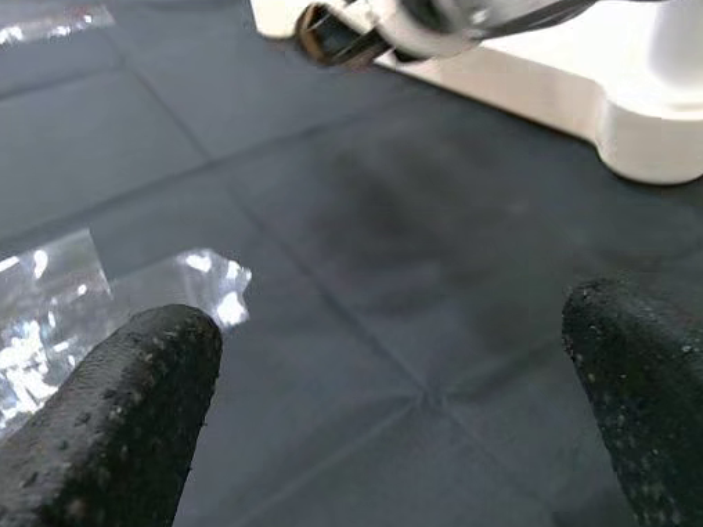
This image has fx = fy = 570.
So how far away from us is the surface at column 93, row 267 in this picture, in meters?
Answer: That's 0.263 meters.
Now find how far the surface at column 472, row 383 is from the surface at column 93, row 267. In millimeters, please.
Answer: roughly 181 millimeters
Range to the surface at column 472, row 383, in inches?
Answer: I'd estimate 7.7 inches.
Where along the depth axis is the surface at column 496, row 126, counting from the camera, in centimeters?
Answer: Roughly 33.6 centimeters from the viewpoint.
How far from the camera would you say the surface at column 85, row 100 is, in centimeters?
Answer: The depth is 40.6 centimeters.
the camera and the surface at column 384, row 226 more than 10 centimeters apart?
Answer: yes
